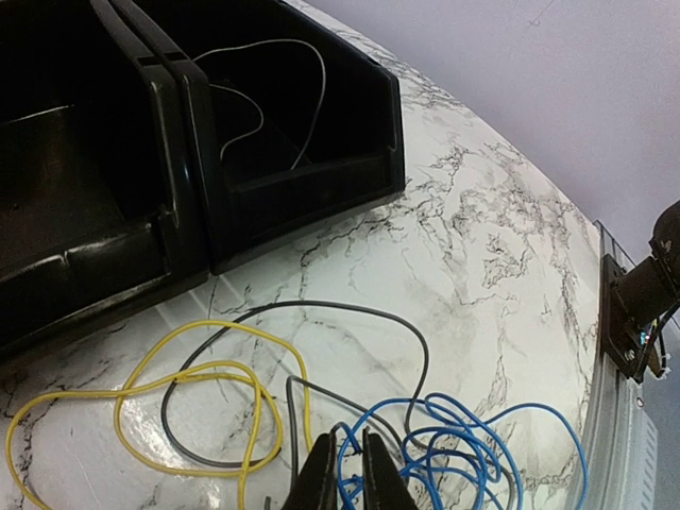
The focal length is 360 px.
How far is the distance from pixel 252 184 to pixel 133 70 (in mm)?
60

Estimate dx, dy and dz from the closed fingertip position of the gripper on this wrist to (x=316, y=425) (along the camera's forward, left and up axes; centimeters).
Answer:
(3.5, 1.3, -0.9)

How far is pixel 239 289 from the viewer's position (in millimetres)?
150

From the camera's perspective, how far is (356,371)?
150 mm

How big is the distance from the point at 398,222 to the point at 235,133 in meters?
0.119

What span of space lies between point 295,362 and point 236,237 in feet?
0.186

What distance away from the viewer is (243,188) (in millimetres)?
122

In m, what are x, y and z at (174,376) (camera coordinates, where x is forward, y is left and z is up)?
(0.115, 0.062, -0.041)

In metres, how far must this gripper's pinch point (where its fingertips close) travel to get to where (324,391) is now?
0.046

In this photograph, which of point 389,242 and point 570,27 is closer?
point 389,242

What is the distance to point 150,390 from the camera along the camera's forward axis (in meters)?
0.109

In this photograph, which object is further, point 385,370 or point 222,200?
point 385,370

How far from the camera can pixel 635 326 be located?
28.5 centimetres

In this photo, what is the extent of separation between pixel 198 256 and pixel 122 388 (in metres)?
0.056

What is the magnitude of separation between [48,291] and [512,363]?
0.732 feet

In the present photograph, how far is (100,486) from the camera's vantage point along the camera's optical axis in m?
0.081

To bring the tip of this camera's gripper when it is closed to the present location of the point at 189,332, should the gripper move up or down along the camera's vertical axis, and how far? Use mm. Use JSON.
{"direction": "up", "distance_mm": 26}

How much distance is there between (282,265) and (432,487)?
0.121 metres

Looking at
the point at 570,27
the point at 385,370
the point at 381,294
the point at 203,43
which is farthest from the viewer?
the point at 570,27

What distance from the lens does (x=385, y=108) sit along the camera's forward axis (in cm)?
17.4

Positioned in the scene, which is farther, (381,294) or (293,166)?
(293,166)

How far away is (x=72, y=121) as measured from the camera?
0.158m

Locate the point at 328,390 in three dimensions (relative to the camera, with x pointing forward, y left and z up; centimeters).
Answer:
(13.9, 0.7, -5.2)

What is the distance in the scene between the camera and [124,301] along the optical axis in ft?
0.310

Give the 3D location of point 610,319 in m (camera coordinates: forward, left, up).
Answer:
(0.278, -0.253, -0.055)

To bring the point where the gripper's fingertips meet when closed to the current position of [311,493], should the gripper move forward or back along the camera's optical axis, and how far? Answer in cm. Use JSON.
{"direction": "back", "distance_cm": 3.0}

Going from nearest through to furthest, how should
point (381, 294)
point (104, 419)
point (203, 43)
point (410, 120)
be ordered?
point (104, 419) < point (381, 294) < point (203, 43) < point (410, 120)
